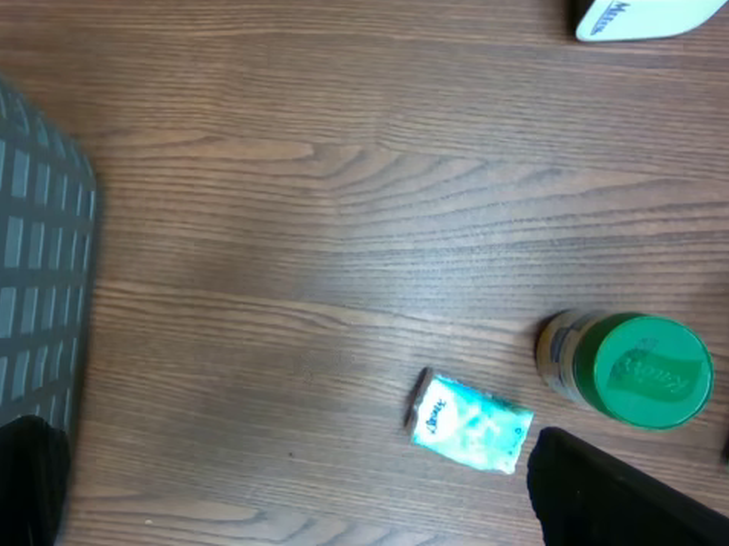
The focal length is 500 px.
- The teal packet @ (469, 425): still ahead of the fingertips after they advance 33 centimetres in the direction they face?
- no
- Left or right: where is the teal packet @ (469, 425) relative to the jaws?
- right
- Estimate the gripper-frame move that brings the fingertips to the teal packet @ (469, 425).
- right by 12.2 centimetres; down by 17.4 centimetres; forward by 19.1 centimetres
